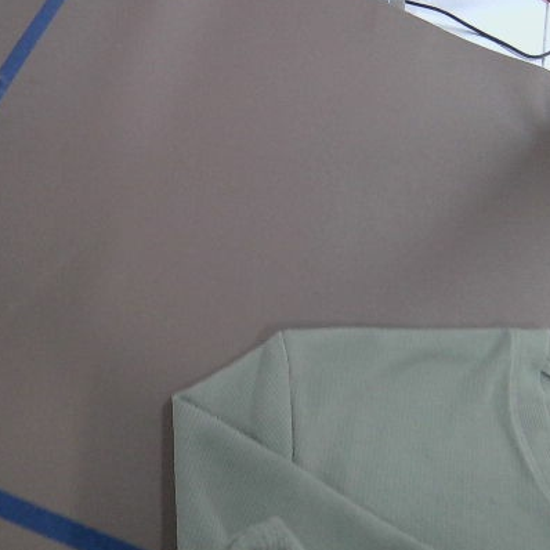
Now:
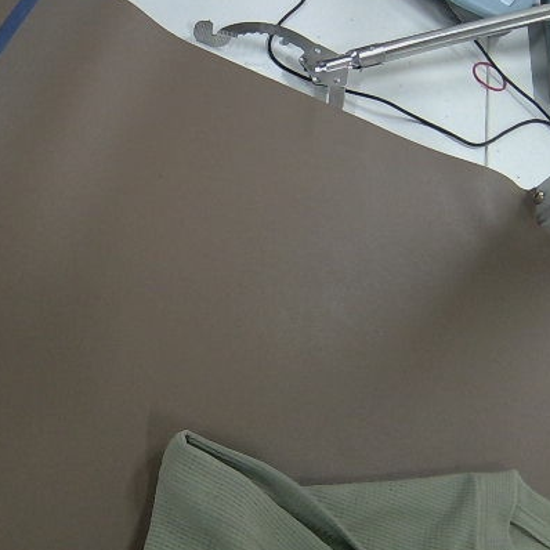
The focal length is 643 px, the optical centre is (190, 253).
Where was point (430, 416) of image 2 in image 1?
[474, 281]
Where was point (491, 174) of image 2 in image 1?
[544, 74]
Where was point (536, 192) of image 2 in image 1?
out of view
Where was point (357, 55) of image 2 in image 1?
out of view
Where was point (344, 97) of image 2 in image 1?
[405, 8]
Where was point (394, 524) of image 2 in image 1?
[437, 364]
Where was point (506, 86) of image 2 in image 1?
out of view
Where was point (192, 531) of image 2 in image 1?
[266, 355]
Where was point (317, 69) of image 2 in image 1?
out of view
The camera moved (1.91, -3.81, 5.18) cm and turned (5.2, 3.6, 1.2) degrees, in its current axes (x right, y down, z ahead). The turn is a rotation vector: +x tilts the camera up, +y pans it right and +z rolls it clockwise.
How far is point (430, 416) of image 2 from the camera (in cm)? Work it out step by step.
Match in image 1: (474, 281)
Lens distortion: small
With the camera's turn undone = (474, 281) rotated by (-5.2, -3.6, -1.2) degrees = (430, 333)
Disparity in y = 333 - 416 = -83 px
Pixels from centre = 333 - 253 = 80 px
Depth = (focal length * move down - pixels from centre * move ahead) / disparity = (643 * (-3.81) - 80 * 5.18) / (-83) = (-2449.83 - 414.4) / (-83) = -2864.23 / (-83) = 34.5 cm
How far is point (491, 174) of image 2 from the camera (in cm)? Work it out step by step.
Match in image 1: (544, 74)
Lens distortion: small
With the camera's turn undone = (544, 74) rotated by (-5.2, -3.6, -1.2) degrees = (483, 133)
Disparity in y = 133 - 174 = -41 px
Pixels from centre = 133 - 253 = -120 px
Depth = (focal length * move down - pixels from centre * move ahead) / disparity = (643 * (-3.81) - (-120) * 5.18) / (-41) = (-2449.83 - (-621.6)) / (-41) = -1828.23 / (-41) = 44.6 cm
